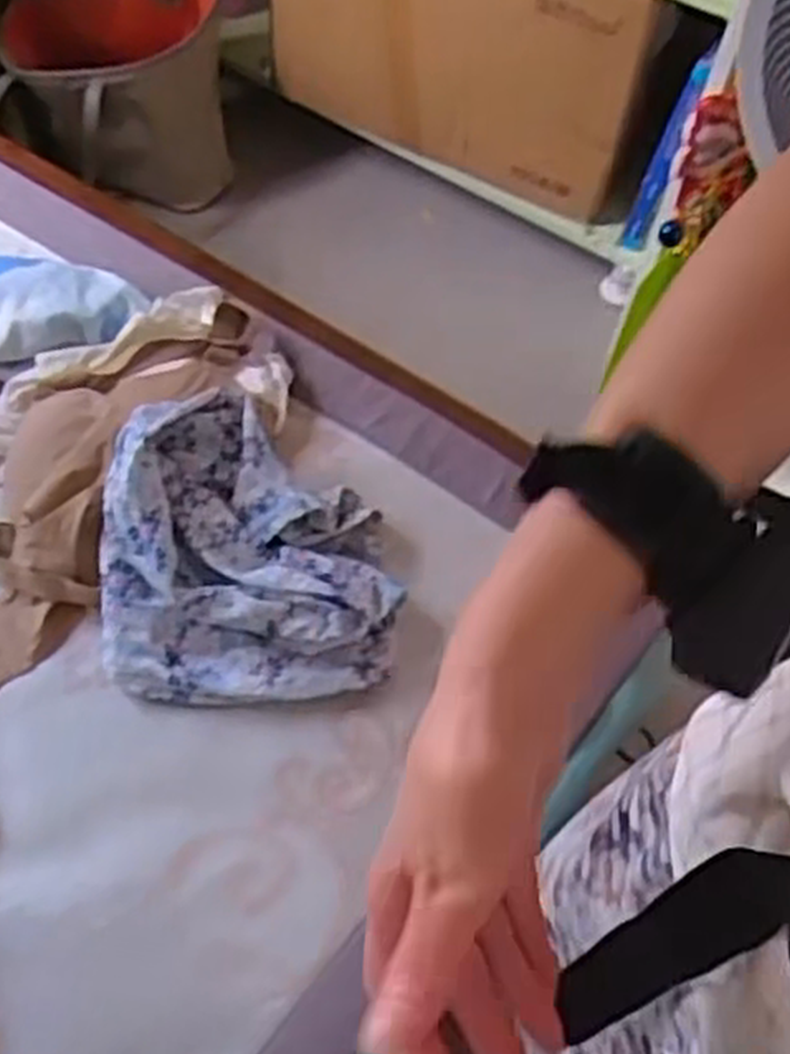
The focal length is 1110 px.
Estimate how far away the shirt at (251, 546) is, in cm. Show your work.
Edge pixels: (237, 386), (237, 707)
Physical size ≈ 24.0 cm
Size in pixels = 707 - 386 = 321 px
Depth = focal length × physical size / size in pixels = 1110 × 24.0 / 321 = 83.0 cm
